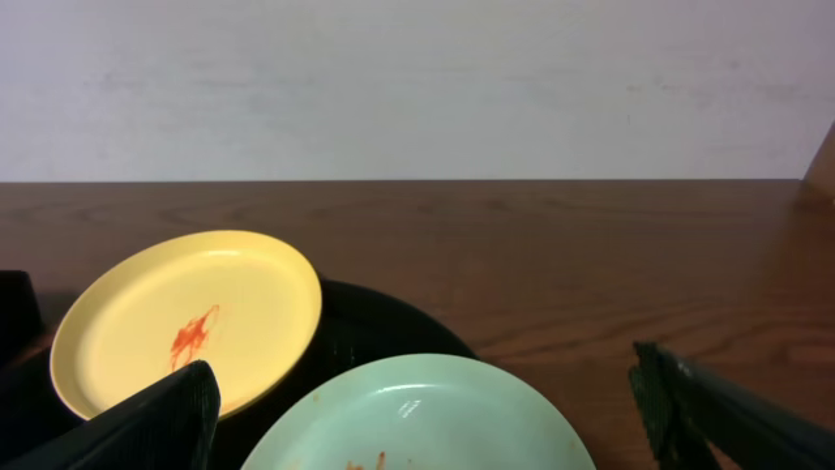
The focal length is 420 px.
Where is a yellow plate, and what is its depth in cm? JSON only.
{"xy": [210, 298], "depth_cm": 34.5}
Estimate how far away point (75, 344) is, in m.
0.295
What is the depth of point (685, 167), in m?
0.657
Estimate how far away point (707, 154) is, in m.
0.647
